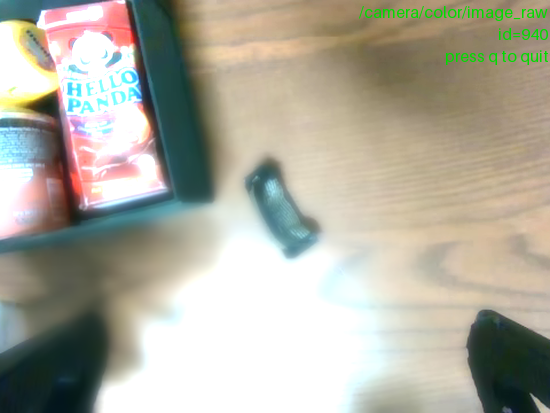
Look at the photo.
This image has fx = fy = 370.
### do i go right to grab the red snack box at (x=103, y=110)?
no

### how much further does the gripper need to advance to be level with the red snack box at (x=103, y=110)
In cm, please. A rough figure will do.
19 cm

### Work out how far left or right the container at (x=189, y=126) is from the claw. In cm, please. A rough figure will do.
left by 9 cm

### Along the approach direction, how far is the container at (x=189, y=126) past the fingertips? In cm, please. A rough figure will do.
25 cm

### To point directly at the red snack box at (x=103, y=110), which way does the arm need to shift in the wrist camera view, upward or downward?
up

